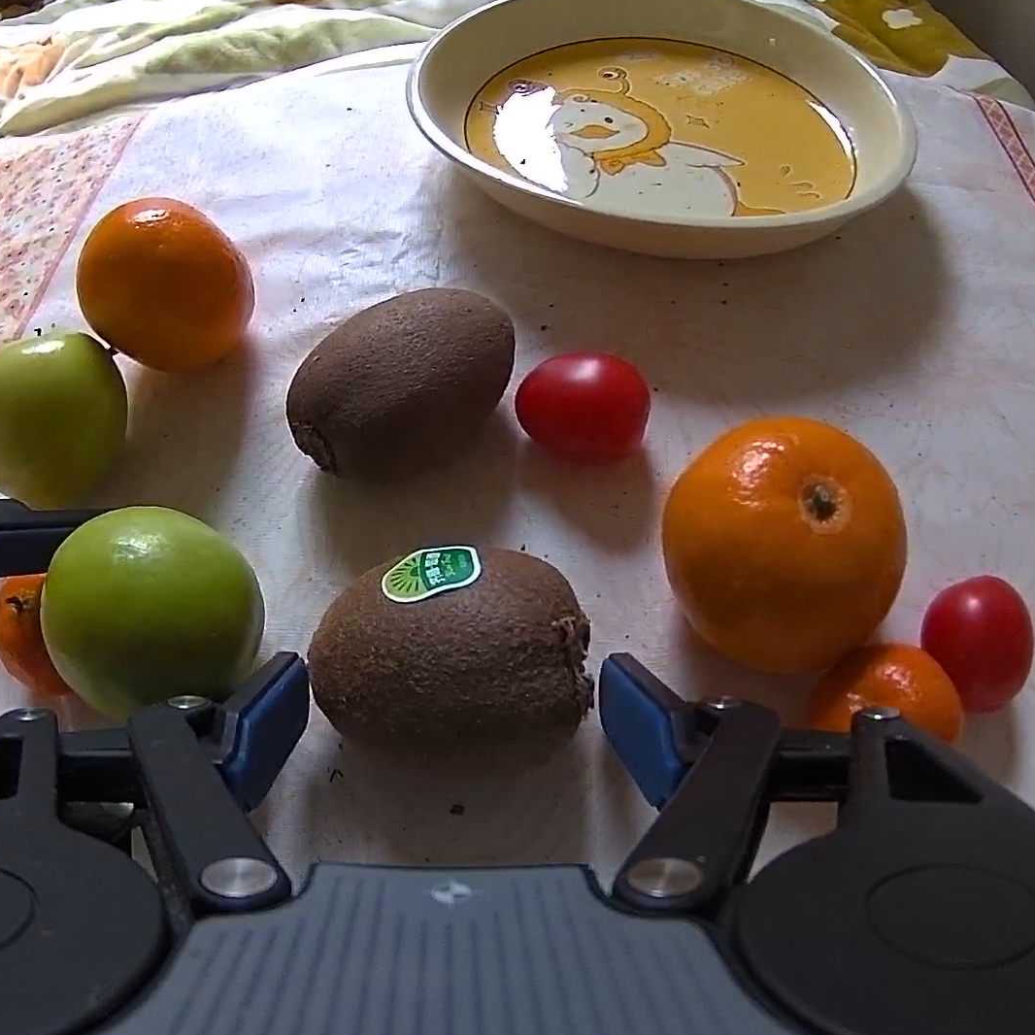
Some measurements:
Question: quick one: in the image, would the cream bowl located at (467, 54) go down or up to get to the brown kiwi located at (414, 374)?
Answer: down

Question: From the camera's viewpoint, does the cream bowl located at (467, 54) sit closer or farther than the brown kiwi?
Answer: farther

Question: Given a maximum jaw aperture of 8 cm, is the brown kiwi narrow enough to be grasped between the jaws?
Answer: yes

